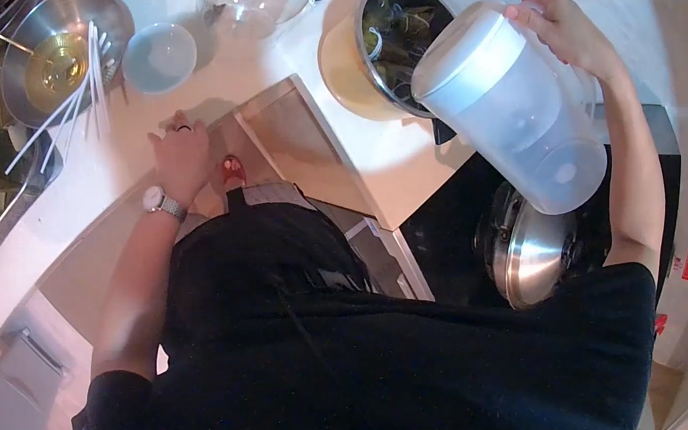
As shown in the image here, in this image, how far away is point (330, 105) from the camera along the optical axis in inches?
21.38

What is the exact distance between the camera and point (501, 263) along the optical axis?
2.056ft

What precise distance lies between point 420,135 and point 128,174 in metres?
0.57

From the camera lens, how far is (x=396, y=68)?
43.9 cm

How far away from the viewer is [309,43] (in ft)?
1.65

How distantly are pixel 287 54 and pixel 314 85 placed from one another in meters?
0.08

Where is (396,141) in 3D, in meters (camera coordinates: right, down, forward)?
(0.109, -0.149, 0.619)

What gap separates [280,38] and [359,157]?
268mm

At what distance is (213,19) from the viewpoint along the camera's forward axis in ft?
1.29

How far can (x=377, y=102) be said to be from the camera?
1.900ft

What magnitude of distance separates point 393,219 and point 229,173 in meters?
0.82

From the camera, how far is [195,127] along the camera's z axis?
1.350ft

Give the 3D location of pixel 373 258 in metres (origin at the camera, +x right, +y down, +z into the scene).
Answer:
(0.148, 0.214, 1.535)

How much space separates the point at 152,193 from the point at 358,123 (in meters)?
0.40

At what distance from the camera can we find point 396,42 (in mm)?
443

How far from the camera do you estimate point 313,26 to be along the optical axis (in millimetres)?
500

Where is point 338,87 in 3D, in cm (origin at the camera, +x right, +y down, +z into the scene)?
(-0.8, -23.2, 53.5)
